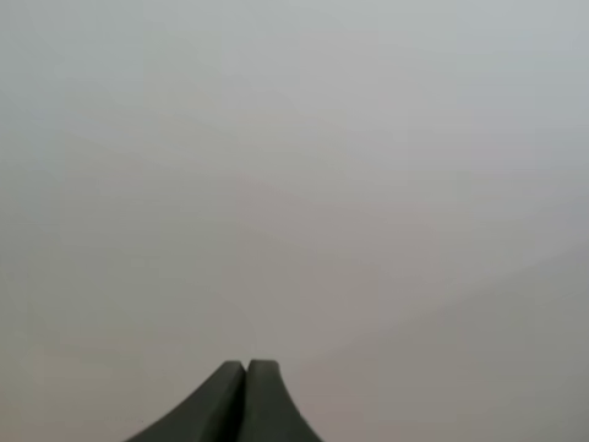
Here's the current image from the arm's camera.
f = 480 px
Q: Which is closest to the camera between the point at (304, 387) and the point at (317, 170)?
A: The point at (317, 170).
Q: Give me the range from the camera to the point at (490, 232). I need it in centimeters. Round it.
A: 48 cm.
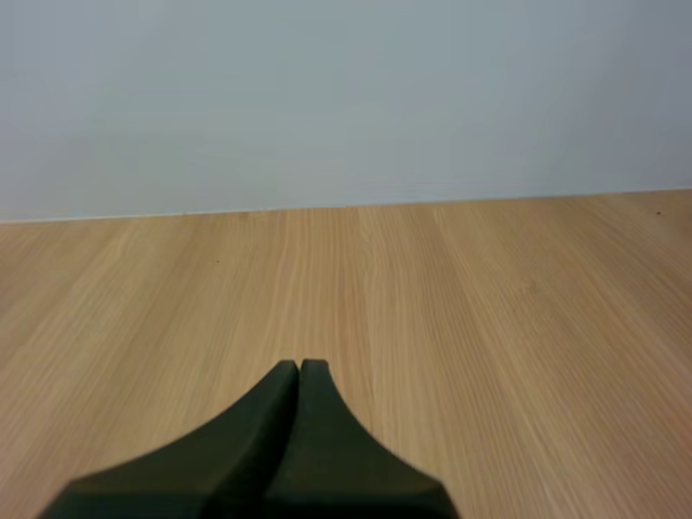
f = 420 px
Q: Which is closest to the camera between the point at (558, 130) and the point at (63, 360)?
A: The point at (63, 360).
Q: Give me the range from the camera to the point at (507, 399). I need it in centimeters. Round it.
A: 26 cm.
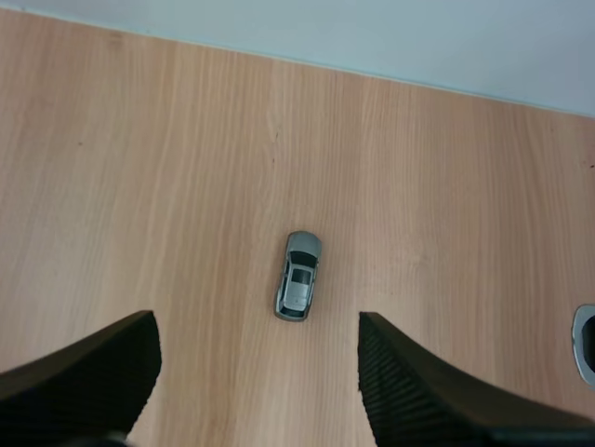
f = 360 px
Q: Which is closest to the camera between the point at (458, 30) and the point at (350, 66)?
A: The point at (458, 30).
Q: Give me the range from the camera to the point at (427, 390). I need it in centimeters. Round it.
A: 7 cm.
